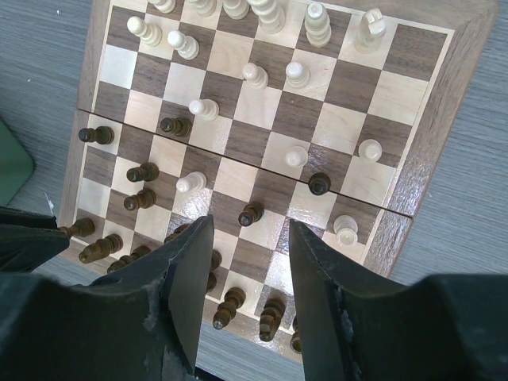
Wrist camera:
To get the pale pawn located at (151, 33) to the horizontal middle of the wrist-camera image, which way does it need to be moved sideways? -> right
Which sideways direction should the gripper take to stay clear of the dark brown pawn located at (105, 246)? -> right
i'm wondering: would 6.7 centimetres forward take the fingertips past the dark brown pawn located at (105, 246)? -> Yes
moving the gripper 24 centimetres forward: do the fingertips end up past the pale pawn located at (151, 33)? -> Yes
